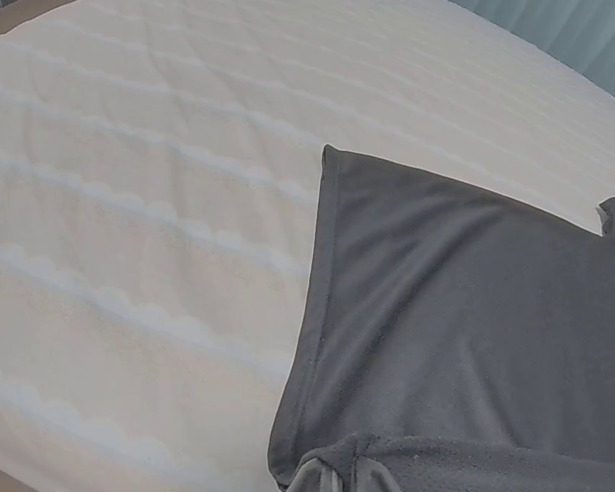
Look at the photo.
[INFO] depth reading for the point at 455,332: 25.9 cm.
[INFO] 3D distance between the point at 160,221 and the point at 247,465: 17.8 cm.
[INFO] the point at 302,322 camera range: 24.5 cm.
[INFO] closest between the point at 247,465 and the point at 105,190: The point at 247,465.
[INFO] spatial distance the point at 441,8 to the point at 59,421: 120.6 cm.
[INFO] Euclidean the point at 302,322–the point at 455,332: 11.6 cm.
